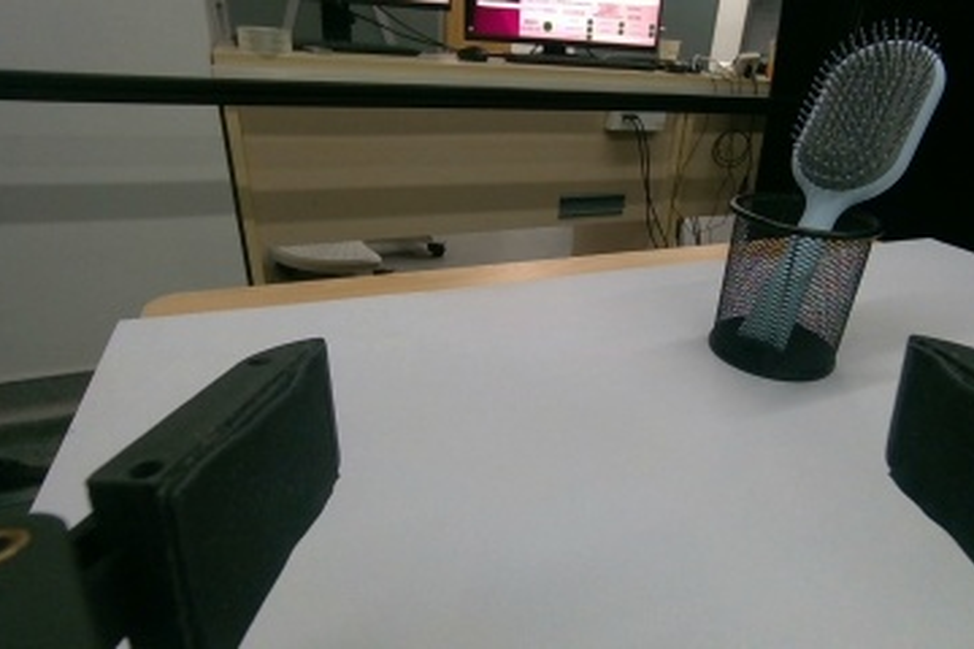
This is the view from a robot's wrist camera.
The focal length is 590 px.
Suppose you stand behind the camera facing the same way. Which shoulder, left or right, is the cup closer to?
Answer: right
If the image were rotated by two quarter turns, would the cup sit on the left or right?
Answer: left
